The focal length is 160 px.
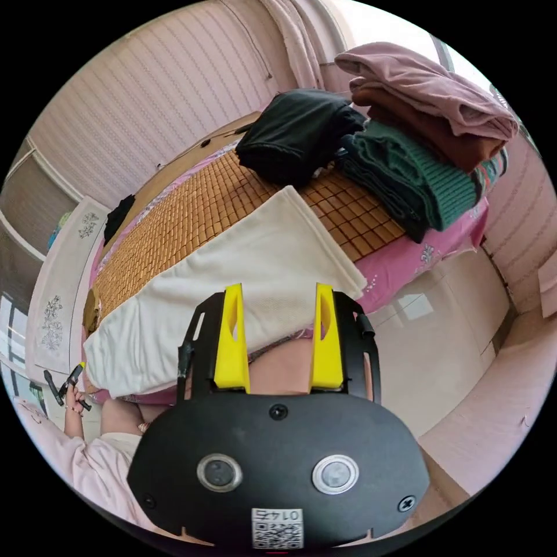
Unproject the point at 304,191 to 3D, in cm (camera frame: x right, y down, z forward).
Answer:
(5.7, -22.4, 35.4)

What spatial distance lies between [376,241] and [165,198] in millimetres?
985

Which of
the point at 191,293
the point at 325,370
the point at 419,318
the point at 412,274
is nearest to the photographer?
the point at 325,370

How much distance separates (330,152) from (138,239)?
0.890 m

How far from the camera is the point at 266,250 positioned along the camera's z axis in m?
0.299

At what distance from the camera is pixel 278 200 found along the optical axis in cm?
30.2

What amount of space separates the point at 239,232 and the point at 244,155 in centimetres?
26.1

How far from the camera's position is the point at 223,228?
39.0 centimetres

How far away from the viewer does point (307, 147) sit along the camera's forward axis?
278mm

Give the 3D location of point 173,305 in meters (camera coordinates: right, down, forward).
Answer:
(-0.248, 0.047, 0.328)

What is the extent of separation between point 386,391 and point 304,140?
93.8 centimetres

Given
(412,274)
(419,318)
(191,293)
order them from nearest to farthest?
(412,274) < (191,293) < (419,318)

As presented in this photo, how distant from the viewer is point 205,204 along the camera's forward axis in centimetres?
48.0

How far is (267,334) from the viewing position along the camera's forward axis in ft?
0.827

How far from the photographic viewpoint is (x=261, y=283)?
0.277 metres

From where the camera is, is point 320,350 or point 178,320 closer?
point 320,350

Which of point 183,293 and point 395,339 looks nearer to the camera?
point 183,293

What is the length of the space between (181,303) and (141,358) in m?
0.215

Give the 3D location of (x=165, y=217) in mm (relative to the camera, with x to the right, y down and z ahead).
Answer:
(-499, -293, 571)

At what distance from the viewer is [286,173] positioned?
13.20 inches

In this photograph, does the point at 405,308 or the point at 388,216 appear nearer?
the point at 388,216

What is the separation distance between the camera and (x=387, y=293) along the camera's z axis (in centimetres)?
26.6

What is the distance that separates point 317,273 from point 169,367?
360mm
